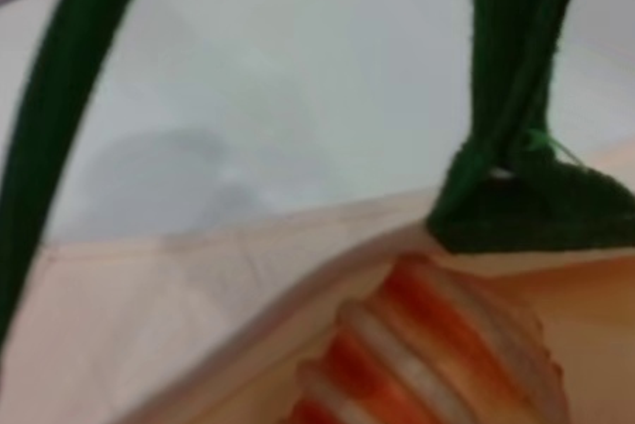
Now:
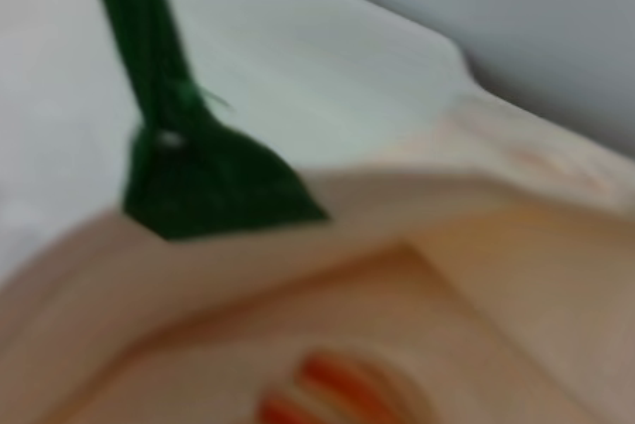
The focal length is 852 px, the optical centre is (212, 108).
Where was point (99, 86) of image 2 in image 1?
[308, 41]
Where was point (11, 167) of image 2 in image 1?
[217, 115]
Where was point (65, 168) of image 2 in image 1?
[271, 124]
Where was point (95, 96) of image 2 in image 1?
[303, 51]
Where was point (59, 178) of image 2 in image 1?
[266, 134]
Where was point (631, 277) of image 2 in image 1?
out of view
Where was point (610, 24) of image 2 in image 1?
out of view
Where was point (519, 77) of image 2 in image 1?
out of view
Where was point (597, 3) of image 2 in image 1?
out of view
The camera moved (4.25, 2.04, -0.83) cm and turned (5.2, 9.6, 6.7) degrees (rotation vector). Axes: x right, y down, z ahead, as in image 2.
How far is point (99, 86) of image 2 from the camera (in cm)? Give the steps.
In image 1: (308, 41)
Lens distortion: small
Corrected for the turn = (308, 41) rotated by (-5.2, -9.6, -6.7) degrees = (161, 116)
Shift in x = 161 − 99 = 62 px
Pixels from centre = 161 − 212 = -51 px
Depth = (focal length × move right − pixels from centre × move ahead) / shift = (852 × 4.25 − (-51) × (-0.83)) / 62 = (3621 − 42.33) / 62 = 3578.67 / 62 = 57.7 cm
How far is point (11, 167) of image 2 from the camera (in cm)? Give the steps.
In image 1: (217, 115)
Lens distortion: small
Corrected for the turn = (217, 115) rotated by (-5.2, -9.6, -6.7) degrees = (78, 201)
Shift in x = 78 − 11 = 67 px
Pixels from centre = 78 − 212 = -134 px
Depth = (focal length × move right − pixels from centre × move ahead) / shift = (852 × 4.25 − (-134) × (-0.83)) / 67 = (3621 − 111.22) / 67 = 3509.78 / 67 = 52.4 cm
